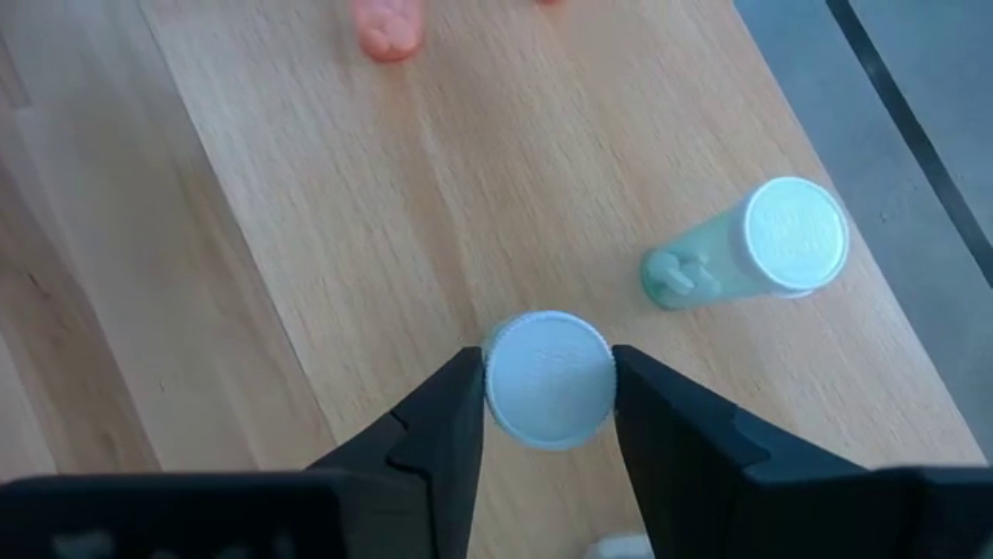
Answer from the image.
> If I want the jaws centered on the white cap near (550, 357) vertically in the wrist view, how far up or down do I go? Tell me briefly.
Around 8 millimeters up, I think.
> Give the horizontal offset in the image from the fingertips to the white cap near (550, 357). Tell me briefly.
2 millimeters left, more or less.
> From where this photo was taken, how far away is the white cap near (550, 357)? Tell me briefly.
About 96 millimeters.
